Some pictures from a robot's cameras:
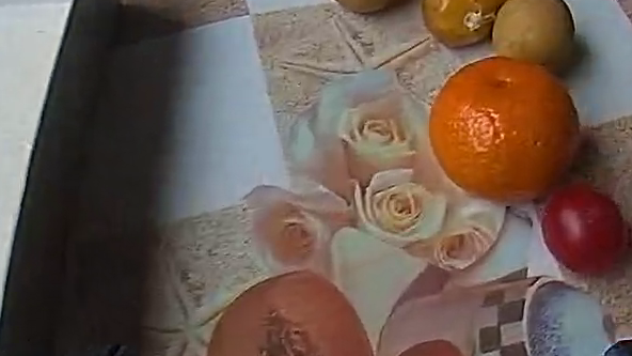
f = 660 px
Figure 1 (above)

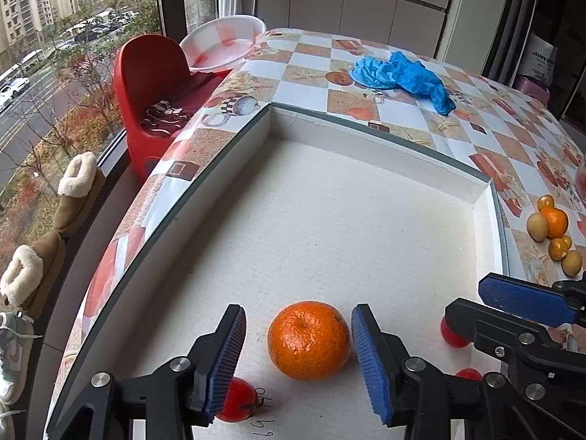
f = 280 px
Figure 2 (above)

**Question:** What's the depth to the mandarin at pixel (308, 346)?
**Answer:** 0.111 m

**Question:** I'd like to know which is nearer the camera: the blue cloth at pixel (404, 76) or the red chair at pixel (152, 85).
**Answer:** The blue cloth

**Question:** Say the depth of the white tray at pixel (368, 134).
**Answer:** 0.216 m

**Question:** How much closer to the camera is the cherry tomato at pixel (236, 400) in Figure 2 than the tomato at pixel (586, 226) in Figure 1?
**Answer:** 0.053 m

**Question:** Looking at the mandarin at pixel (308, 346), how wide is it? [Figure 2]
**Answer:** 0.037 m

